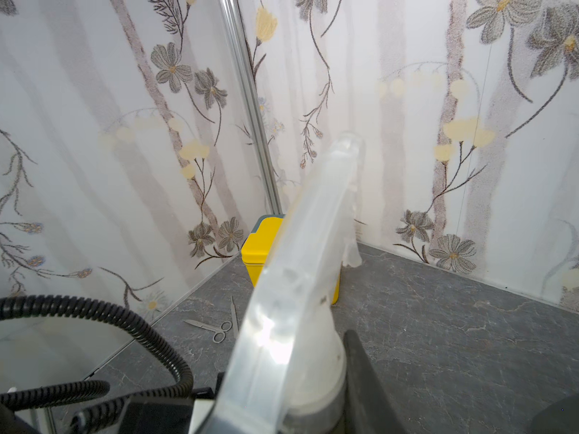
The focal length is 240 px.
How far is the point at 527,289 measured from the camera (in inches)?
20.11

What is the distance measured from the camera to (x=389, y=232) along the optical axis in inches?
26.66

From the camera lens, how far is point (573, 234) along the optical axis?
425 mm

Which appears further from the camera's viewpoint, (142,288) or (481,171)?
(142,288)

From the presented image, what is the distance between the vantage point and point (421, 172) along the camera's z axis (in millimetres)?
554

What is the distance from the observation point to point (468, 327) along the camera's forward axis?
0.472 meters

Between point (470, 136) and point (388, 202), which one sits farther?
point (388, 202)

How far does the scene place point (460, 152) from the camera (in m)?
0.489

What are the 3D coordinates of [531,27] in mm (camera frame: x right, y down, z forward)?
(373, -272, 356)

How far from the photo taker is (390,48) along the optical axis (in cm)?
48.7

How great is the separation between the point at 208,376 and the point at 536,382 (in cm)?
56.9

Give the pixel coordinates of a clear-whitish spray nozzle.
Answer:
[307, 244]

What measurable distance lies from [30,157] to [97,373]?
1.421ft

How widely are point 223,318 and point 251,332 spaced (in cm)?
58.2

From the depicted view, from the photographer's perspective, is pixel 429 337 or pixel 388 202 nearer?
pixel 429 337

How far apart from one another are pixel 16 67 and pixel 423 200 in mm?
827

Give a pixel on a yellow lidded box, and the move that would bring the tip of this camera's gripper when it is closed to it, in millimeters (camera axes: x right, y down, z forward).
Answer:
(255,259), offset (-77, 38, 448)

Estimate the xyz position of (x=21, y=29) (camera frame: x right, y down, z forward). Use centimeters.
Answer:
(-45.2, -29.5, 42.4)

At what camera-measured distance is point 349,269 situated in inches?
25.60
